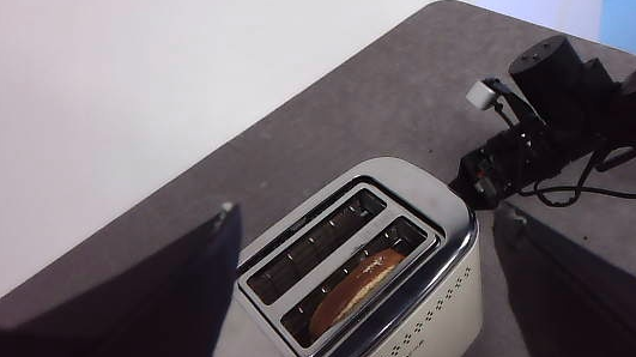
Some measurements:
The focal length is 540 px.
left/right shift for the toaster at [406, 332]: Right by 1 inch.
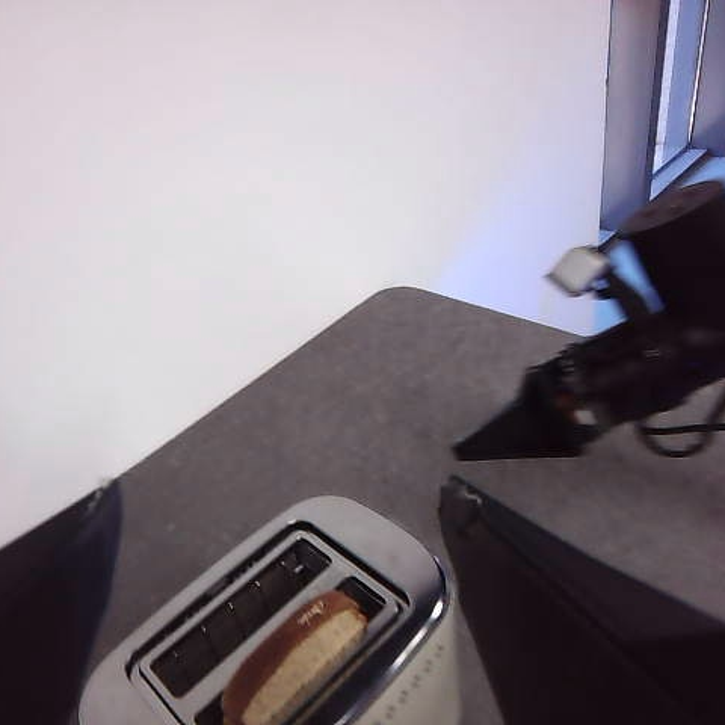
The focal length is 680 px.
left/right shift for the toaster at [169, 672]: Left by 3 inches.
